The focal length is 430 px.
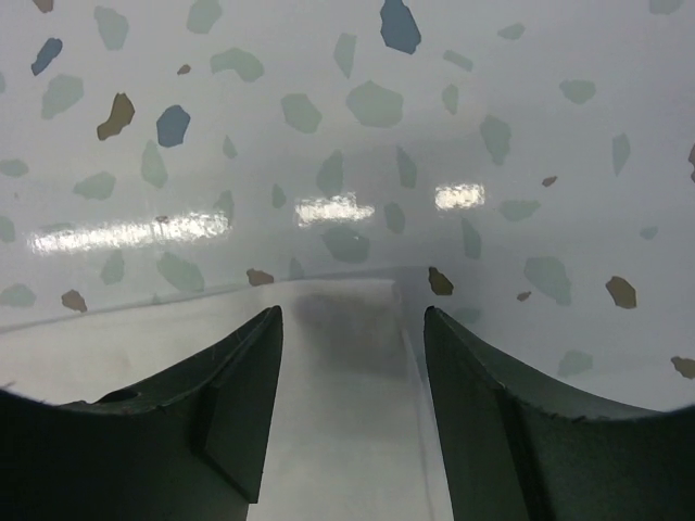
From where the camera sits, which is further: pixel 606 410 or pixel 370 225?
pixel 370 225

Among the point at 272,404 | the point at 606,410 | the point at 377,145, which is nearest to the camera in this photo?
the point at 606,410

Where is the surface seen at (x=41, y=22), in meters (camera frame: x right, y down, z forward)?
(-0.116, -0.090, 0.156)

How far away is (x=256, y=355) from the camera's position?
0.112 meters

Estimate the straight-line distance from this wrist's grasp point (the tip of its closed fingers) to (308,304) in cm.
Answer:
2.3

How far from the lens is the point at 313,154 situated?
15.6 cm

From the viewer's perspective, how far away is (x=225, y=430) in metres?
0.086

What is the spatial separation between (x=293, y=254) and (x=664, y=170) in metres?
0.134

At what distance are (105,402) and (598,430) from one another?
7.5cm

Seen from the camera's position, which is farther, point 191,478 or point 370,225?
point 370,225

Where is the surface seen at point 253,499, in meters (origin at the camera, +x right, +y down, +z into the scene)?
(-0.027, 0.061, 0.110)

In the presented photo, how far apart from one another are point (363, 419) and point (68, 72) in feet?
0.570

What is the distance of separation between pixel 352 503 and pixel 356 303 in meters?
0.085

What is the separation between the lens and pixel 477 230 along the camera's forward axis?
15.5 centimetres

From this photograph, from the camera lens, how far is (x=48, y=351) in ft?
0.578

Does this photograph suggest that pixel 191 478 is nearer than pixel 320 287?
Yes

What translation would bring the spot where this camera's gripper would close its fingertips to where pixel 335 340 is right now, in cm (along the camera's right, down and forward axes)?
(-0.7, 1.0, 1.6)

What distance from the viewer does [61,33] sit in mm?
156

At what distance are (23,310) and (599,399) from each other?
0.206 metres

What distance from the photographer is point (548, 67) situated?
0.144 m

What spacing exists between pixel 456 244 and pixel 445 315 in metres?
0.033

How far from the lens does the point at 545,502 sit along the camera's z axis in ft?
0.204

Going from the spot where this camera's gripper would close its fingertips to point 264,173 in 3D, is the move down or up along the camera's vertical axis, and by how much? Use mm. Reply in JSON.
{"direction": "up", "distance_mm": 53}

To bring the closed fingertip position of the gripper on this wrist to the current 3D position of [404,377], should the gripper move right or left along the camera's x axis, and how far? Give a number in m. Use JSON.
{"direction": "right", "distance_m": 0.020}

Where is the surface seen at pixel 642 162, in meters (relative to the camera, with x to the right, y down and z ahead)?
(0.099, -0.036, 0.146)

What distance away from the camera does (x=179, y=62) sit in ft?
0.506

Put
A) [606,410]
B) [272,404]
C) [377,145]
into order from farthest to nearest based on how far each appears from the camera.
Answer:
[377,145] → [272,404] → [606,410]
